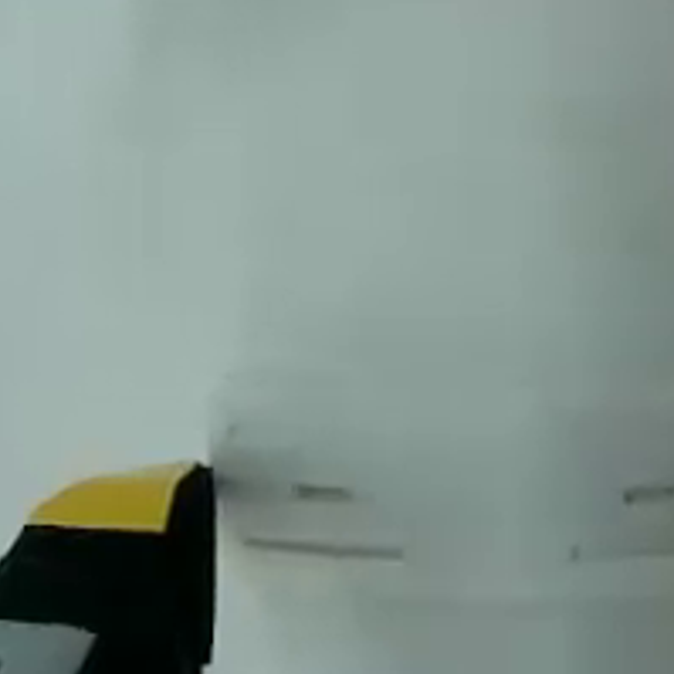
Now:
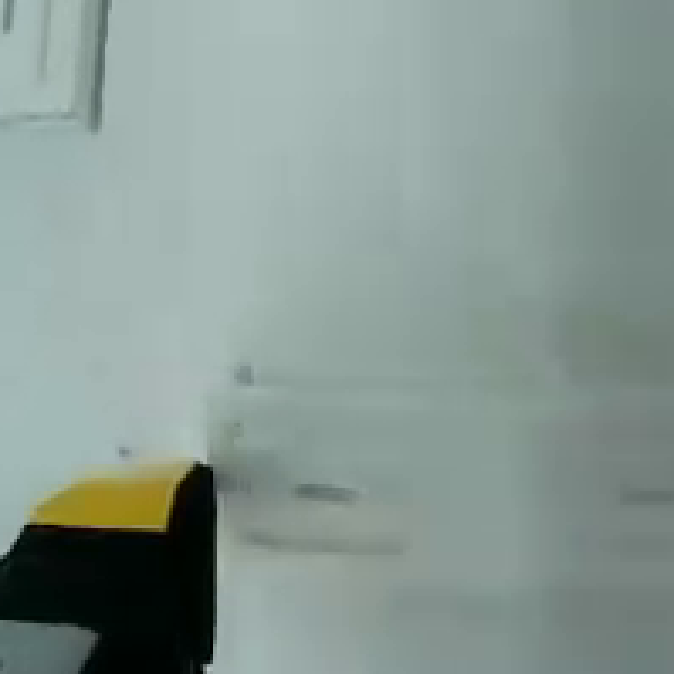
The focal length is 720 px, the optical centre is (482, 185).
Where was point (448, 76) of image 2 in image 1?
[105, 351]
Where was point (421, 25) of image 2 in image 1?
[86, 304]
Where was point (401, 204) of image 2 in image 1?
[78, 456]
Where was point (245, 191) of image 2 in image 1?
out of view
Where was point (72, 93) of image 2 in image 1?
out of view
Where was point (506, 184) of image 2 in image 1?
[152, 448]
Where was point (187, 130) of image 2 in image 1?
out of view
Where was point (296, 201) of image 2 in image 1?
[10, 444]
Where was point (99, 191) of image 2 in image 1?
out of view
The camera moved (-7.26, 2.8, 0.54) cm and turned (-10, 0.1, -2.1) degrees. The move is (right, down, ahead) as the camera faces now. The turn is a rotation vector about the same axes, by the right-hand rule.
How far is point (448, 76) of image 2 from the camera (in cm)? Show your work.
In image 1: (105, 351)
Lens distortion: too large to triangulate
Estimated depth ≈ 12.9 cm
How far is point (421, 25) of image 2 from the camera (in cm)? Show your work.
In image 1: (86, 304)
Lens distortion: too large to triangulate
Estimated depth ≈ 12.9 cm
